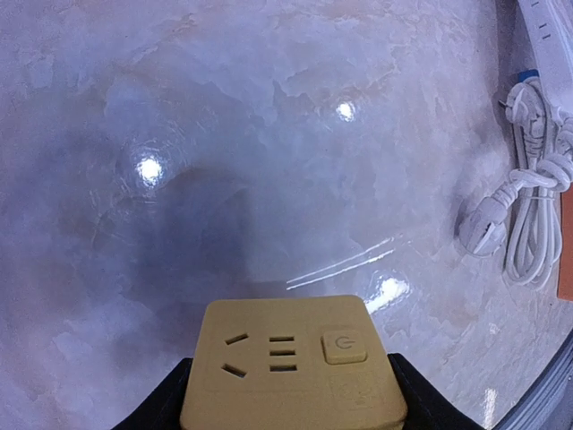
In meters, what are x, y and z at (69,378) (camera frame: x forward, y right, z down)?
(0.119, -0.111, 0.082)

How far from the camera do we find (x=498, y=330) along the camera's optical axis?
22.9 cm

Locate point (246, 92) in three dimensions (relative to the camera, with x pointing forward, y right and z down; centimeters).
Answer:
(14.2, -1.9, -5.8)

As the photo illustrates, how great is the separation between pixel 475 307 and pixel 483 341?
0.142ft

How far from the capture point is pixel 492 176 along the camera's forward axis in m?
0.21

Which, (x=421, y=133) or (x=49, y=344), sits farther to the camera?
(x=421, y=133)

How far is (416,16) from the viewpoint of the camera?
0.17 m

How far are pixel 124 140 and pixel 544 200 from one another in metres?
0.28

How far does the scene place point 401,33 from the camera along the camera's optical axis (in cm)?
17.1

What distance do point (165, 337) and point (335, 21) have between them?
189 mm

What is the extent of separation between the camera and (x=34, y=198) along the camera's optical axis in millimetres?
111

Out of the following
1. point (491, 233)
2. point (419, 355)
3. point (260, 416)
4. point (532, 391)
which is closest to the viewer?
point (260, 416)

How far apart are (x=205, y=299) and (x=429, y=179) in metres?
0.15

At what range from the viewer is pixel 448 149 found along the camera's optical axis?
0.19 m

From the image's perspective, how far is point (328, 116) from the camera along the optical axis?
0.514ft

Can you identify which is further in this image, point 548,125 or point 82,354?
point 548,125

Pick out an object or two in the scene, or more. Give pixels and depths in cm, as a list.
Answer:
- yellow socket cube (291,372): 7.5 cm
- white plug (483,228): 17.0 cm

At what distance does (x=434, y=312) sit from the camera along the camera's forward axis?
194mm
